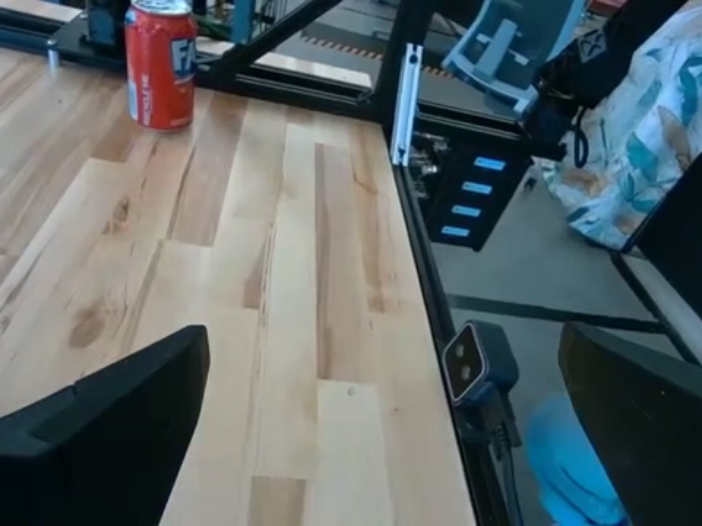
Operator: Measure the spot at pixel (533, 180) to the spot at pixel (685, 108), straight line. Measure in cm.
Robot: 92.7cm
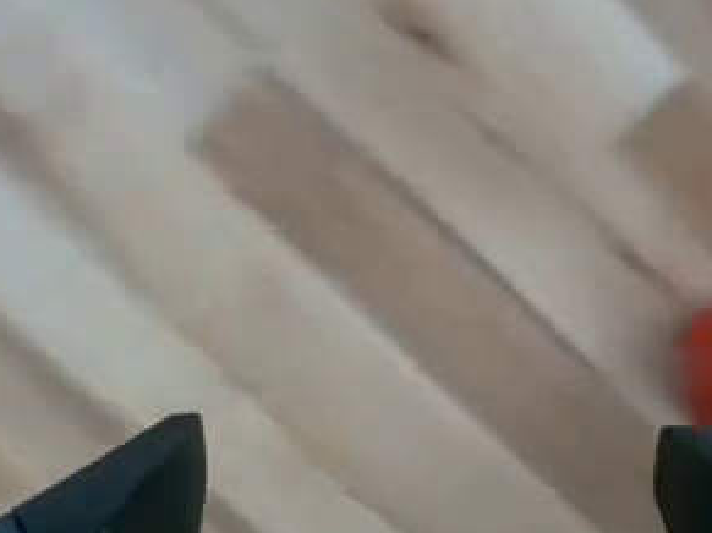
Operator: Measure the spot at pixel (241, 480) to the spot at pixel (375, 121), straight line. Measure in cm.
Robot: 14.1cm
